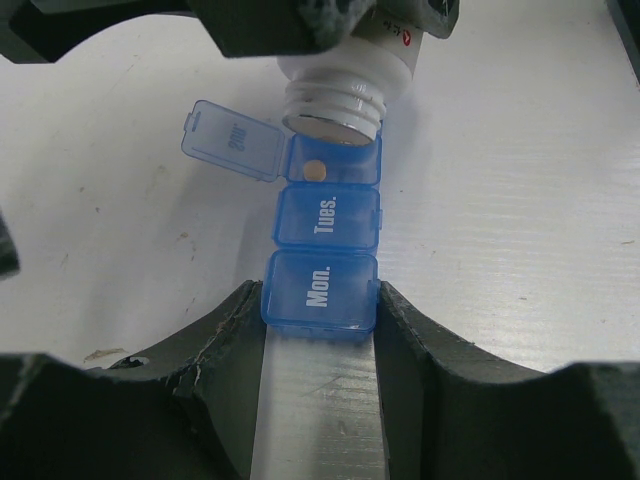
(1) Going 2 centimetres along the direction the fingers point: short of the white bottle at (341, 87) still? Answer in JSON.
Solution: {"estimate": true}
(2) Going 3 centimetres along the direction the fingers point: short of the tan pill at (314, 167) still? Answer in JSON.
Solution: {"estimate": true}
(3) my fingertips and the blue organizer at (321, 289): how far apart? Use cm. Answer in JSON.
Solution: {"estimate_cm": 1.7}
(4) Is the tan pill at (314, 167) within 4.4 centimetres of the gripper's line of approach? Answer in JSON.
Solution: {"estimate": true}
